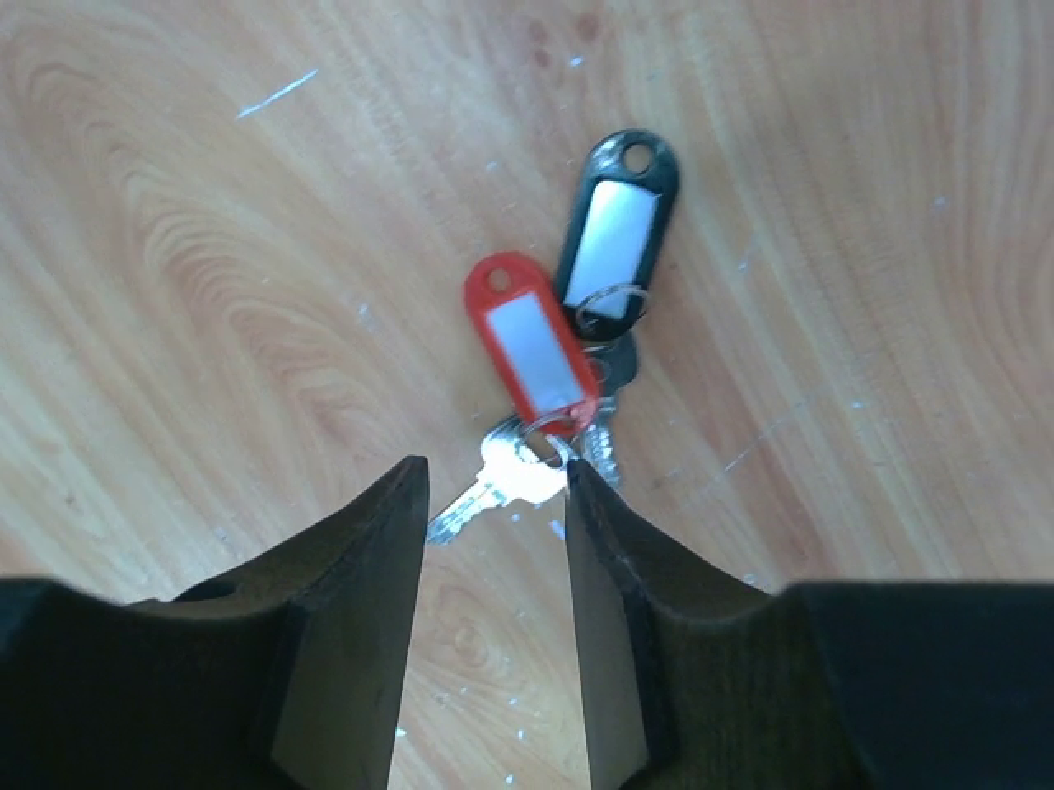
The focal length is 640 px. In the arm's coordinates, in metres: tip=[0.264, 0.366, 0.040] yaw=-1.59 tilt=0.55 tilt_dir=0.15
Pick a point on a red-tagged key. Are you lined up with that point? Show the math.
Red-tagged key: at (536, 353)
Spot straight below the gripper: (506, 436)
Error right in the picture: about 0.008 m
Error up in the picture: about 0.025 m
Picture right, in the arm's axes = (cos(yaw), sin(yaw)) = (cos(-1.59), sin(-1.59)) = (-0.019, -1.000)
Picture up, in the arm's axes = (-sin(yaw), cos(yaw)) = (1.000, -0.019)
Move = error right * picture right + error up * picture up = 0.008 * (-0.019, -1.000) + 0.025 * (1.000, -0.019) = (0.025, -0.008) m
New position = tip + move = (0.264, 0.366) + (0.025, -0.008) = (0.289, 0.358) m
Length of the move = sqrt(0.025^2 + (-0.008)^2) = 0.026 m
Lined up (within 0.02 m)? 0.026 >= 0.02, so no
